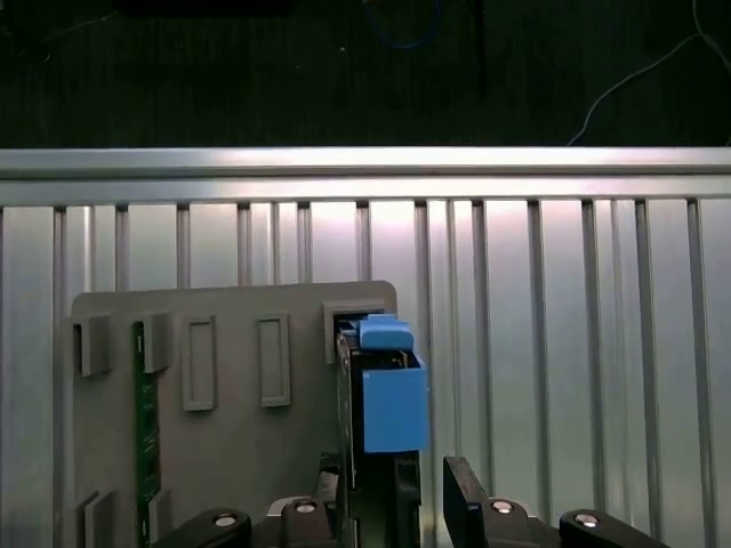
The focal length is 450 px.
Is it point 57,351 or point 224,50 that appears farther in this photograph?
point 224,50

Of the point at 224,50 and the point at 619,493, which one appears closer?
the point at 619,493

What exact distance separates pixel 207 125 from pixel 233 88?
0.362ft

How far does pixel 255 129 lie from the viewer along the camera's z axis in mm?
1088

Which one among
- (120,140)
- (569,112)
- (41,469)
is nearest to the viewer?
(41,469)

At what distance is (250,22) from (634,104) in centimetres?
101.8

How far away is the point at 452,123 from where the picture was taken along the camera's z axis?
1136mm

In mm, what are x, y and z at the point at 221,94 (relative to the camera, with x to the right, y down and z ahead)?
(-350, -448, 1084)

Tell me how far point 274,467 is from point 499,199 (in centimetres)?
23.3

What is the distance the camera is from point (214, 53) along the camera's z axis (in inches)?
42.82

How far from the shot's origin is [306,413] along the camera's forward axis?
0.288 meters

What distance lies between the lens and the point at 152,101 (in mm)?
1071

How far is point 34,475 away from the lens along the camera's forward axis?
0.283m

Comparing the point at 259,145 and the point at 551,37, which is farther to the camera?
the point at 551,37

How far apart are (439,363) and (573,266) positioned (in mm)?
117

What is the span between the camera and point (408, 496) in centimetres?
14.8

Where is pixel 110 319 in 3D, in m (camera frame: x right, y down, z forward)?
(-0.160, 0.025, 0.280)

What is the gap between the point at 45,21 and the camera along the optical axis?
106.2 centimetres

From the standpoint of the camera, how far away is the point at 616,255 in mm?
319

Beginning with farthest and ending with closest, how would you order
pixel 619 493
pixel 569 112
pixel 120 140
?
1. pixel 569 112
2. pixel 120 140
3. pixel 619 493

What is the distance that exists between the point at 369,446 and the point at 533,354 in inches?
8.06

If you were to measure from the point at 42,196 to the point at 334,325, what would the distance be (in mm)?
210

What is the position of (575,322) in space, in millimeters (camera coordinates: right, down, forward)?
(146, 30, 313)
